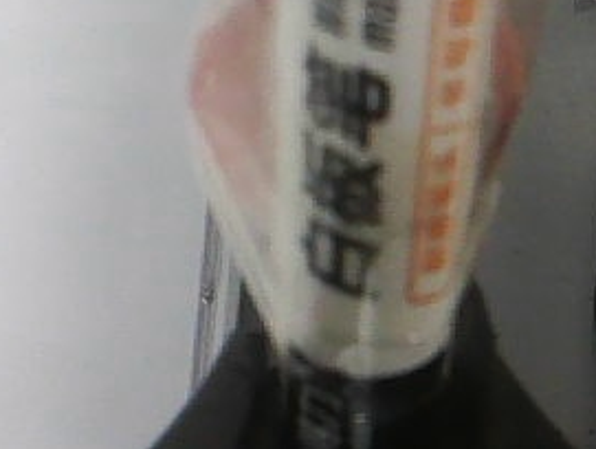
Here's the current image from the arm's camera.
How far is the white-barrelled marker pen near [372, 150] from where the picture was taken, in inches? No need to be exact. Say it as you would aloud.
Three inches

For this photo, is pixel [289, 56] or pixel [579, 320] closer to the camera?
Pixel [289, 56]

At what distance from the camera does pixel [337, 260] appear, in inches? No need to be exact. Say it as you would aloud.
Three inches

